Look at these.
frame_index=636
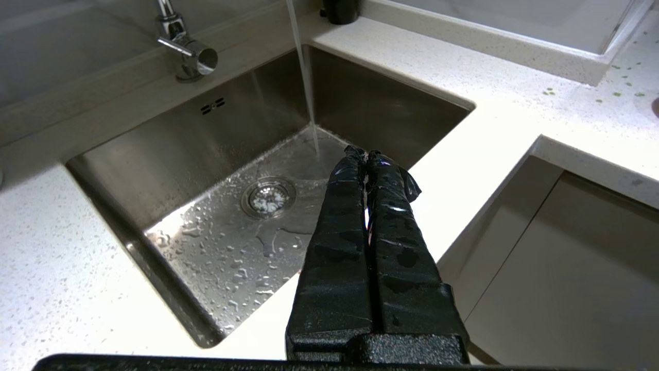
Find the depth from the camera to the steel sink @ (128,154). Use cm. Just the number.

55.6

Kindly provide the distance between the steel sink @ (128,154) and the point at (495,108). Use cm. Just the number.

59.4

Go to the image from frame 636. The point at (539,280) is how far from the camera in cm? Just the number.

64.6

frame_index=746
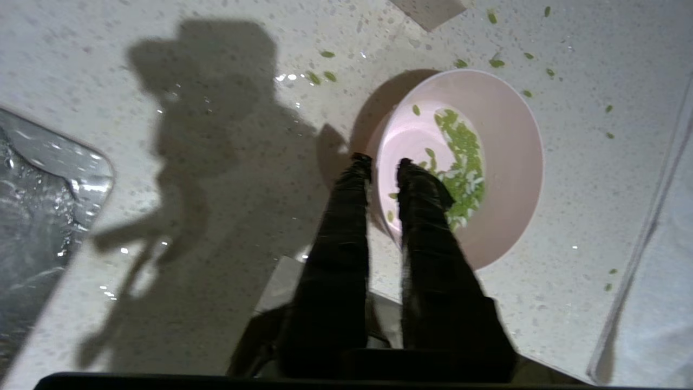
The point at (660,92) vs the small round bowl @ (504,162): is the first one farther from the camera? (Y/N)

Y.

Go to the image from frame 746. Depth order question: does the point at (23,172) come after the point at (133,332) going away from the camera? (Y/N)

N.

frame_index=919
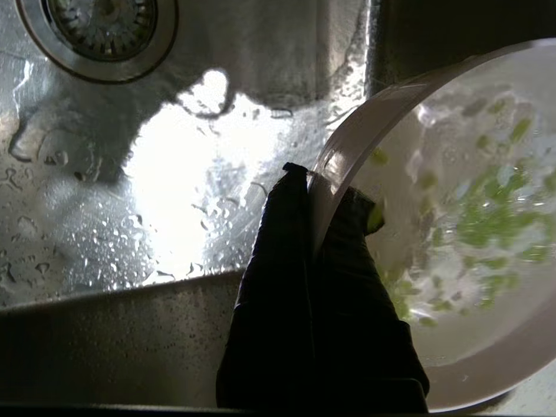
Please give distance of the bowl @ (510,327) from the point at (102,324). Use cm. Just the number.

36.1

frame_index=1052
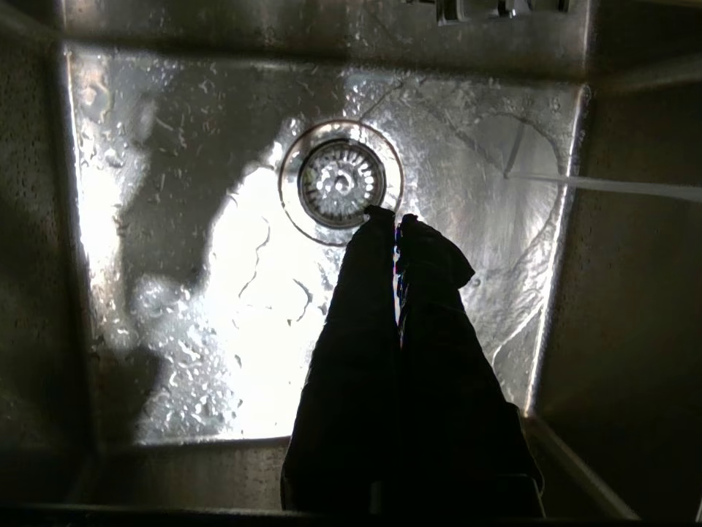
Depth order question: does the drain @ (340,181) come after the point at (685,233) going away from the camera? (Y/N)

Y.

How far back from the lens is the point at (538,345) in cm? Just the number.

52.9

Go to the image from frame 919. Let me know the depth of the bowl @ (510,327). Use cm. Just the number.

17.9

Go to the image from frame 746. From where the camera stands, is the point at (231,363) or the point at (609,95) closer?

point at (231,363)

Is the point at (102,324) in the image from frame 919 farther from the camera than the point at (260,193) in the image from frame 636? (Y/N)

N.

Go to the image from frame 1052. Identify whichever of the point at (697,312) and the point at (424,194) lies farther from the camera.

point at (424,194)

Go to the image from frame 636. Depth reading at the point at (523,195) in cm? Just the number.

55.3

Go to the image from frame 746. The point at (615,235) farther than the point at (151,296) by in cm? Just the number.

15.7

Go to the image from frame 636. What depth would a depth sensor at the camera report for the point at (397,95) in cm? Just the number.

62.6

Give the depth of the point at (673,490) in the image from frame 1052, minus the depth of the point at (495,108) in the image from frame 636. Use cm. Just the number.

-13.2

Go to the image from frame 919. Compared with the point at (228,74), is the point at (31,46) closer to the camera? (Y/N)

Y.

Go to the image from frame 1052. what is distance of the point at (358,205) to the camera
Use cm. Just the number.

44.6

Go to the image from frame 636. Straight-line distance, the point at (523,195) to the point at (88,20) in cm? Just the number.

74.9

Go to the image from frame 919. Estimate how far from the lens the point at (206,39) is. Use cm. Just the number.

32.3

